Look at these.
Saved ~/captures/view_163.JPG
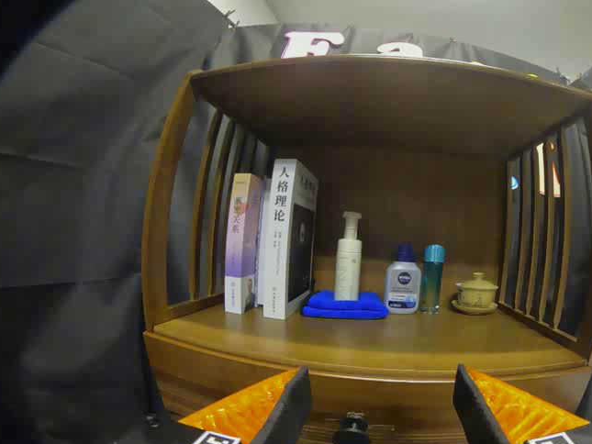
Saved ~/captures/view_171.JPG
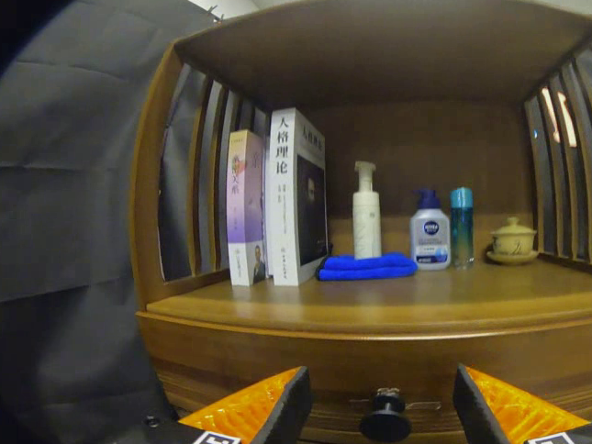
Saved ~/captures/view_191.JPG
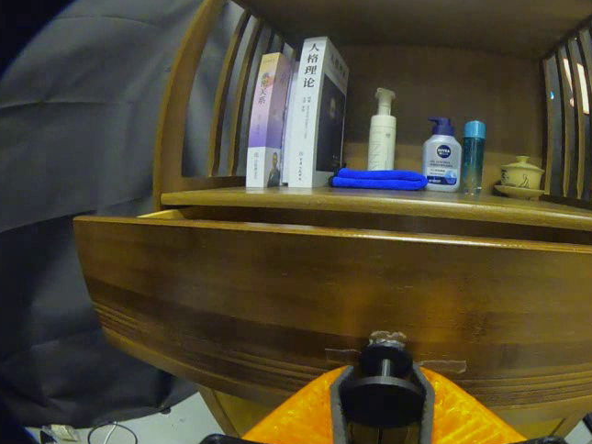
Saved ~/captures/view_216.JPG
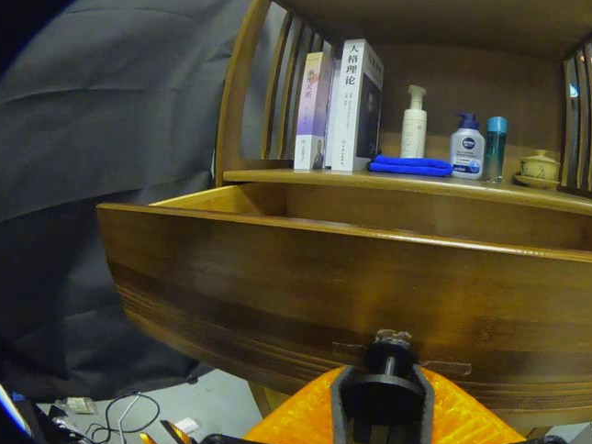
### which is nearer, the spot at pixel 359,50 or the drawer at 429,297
I'd say the drawer at 429,297.

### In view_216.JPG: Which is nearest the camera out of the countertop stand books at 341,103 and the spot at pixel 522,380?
It's the spot at pixel 522,380.

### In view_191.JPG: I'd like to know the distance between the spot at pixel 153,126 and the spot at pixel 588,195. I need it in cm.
They're about 109.5 cm apart.

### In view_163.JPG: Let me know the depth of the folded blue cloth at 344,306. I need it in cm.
Approximately 45.4 cm.

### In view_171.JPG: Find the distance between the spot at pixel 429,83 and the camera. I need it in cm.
The spot at pixel 429,83 sits about 45.8 cm away.

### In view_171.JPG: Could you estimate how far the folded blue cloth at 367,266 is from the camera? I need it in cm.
Looks like 39.9 cm.

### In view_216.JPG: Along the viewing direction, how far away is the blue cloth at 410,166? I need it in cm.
Maybe 46.2 cm.

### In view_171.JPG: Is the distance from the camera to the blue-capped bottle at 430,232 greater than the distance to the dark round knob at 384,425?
yes

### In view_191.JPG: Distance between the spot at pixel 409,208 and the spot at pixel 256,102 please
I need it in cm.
31.3 cm

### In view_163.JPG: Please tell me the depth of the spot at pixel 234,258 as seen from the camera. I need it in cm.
45.9 cm from the camera.

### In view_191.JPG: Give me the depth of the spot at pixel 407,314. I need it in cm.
Estimated at 13.3 cm.

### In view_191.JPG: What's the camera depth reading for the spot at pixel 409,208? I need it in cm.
Looks like 23.2 cm.

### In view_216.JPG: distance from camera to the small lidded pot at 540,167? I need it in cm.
It's 40.4 cm away.

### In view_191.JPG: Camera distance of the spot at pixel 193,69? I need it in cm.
Maybe 33.5 cm.

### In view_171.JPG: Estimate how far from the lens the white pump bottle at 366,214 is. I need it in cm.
The white pump bottle at 366,214 sits about 46.6 cm away.

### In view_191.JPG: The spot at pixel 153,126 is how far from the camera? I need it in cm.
It's roughly 84.9 cm from the lens.

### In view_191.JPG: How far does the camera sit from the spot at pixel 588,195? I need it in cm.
Around 27.6 cm.

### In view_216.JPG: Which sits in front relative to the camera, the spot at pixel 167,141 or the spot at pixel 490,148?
The spot at pixel 490,148 sits closer.

